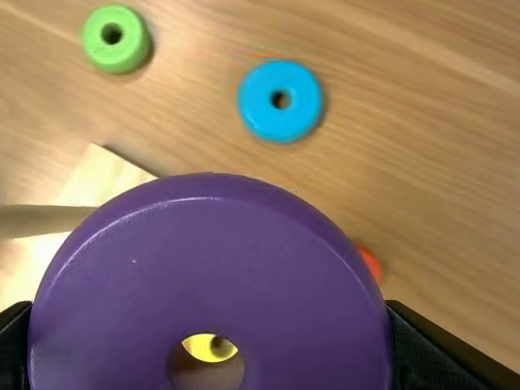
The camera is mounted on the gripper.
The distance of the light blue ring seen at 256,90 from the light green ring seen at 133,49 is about 3.9 inches.
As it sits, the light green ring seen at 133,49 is 0.8 inches tall.
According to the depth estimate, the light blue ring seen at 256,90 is 11.7 inches from the camera.
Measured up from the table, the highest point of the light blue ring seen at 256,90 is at 0.8 inches.
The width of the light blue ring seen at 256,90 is 2.4 inches.
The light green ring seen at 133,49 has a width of 2.0 inches.
